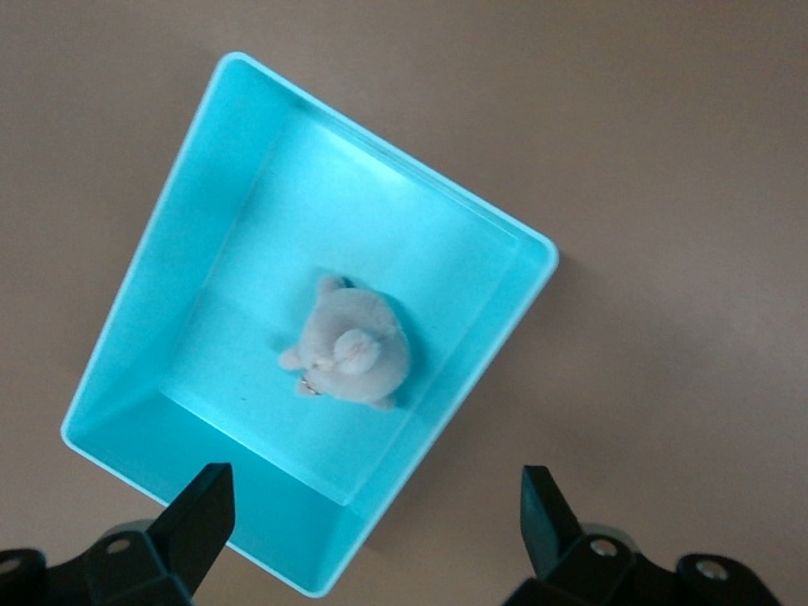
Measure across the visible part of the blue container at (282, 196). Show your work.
Real size ≈ 24.3 cm
Opposite edges: (141, 242), (444, 427)
Apparent size = √((444 − 141)² + (427 − 242)²) = 355 px
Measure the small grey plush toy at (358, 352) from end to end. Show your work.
Real size ≈ 8.6 cm
Opposite edges: (303, 327), (405, 374)
Apparent size = √((405 − 303)² + (374 − 327)²) = 112 px
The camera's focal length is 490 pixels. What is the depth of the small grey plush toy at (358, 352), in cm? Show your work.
Depth = focal length × real size ÷ apparent size = 490 × 8.6 ÷ 112 = 37.6 cm
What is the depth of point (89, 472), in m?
0.50
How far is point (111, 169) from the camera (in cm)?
42.7
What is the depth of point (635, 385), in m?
0.41
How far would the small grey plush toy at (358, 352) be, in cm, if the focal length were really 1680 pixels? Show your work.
Depth = focal length × real size ÷ apparent size = 1680 × 8.6 ÷ 112 = 129.0 cm
